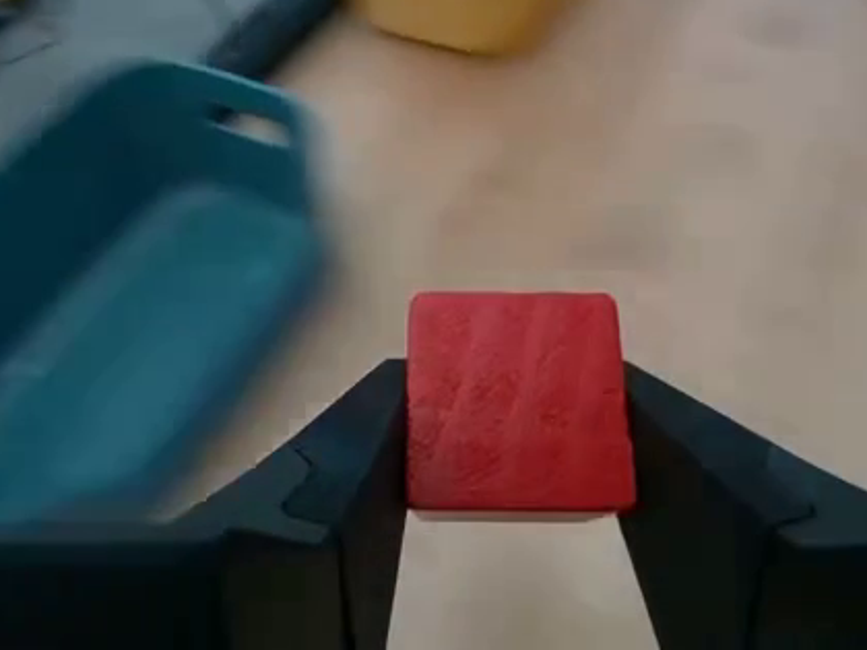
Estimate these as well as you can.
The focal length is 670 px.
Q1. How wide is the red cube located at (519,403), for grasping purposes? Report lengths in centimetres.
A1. 3.0 cm

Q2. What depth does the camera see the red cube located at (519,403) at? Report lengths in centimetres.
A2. 8.9 cm

